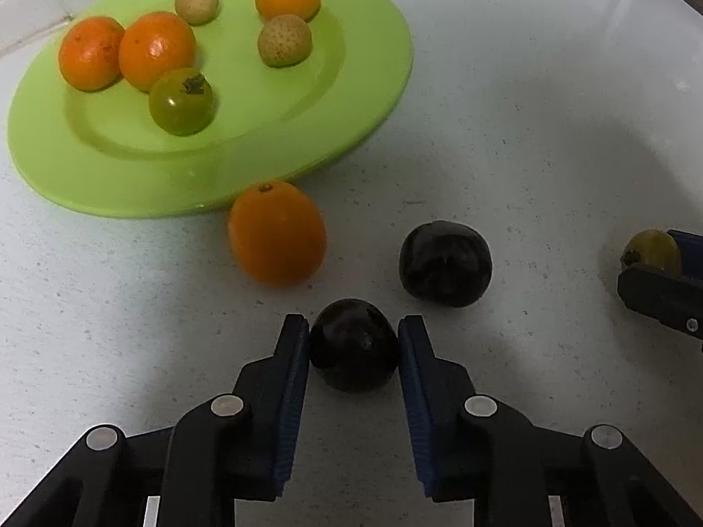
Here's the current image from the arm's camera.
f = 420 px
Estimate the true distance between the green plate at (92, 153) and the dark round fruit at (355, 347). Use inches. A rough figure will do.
5 inches.

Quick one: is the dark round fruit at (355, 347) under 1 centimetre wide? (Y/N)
N.

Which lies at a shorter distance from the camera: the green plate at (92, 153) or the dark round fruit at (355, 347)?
The dark round fruit.

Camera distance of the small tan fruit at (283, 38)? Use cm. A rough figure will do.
18 centimetres.

